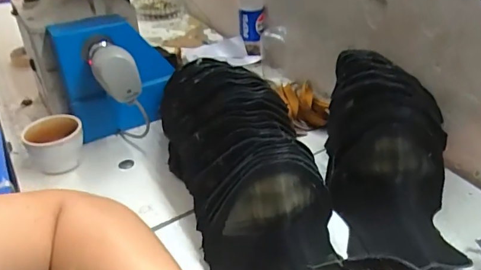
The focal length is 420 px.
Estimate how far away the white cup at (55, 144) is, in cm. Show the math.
Endpoints: (20, 140), (83, 140)
Real span ~ 9.8 cm
Span in the image = 83 - 20 = 63 px
Distance = focal length * real span / span in the image = 420 * 9.8 / 63 = 65.3 cm
